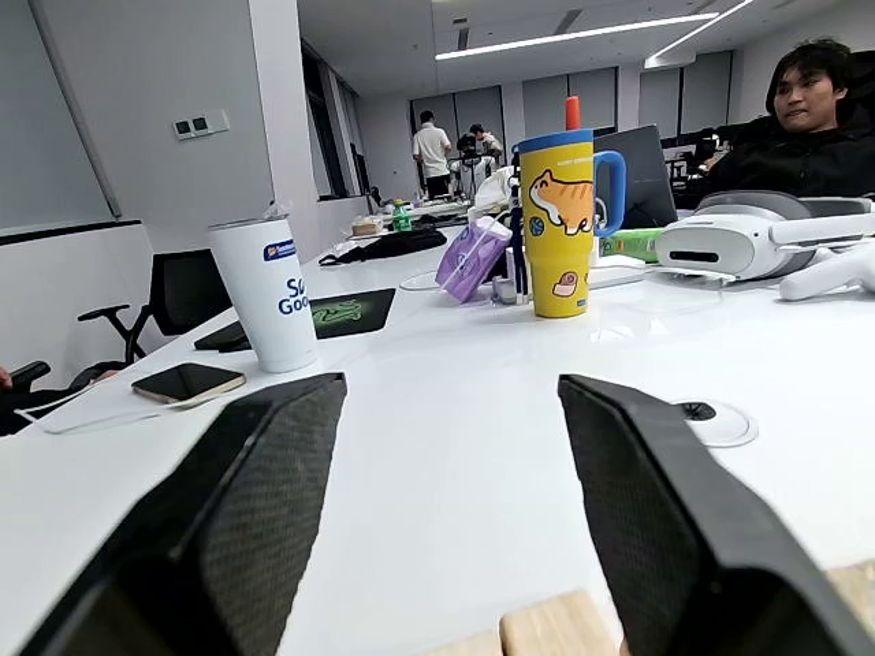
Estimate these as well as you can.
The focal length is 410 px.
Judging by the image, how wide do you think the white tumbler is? ~0.076m
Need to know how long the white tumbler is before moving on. ~0.164m
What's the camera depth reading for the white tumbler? ~0.422m
